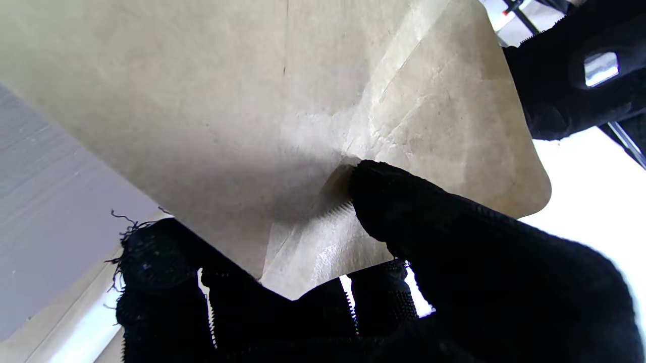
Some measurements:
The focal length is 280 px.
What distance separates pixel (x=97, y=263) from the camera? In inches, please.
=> approximately 15.6 inches
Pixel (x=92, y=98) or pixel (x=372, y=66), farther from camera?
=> pixel (x=372, y=66)
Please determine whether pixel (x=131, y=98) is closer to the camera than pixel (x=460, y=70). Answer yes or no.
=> yes
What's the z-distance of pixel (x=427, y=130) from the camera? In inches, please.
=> approximately 6.1 inches
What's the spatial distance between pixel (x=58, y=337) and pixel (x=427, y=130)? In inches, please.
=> approximately 22.7 inches
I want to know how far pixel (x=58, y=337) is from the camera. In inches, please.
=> approximately 15.9 inches
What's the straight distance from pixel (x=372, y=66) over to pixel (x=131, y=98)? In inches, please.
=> approximately 3.7 inches
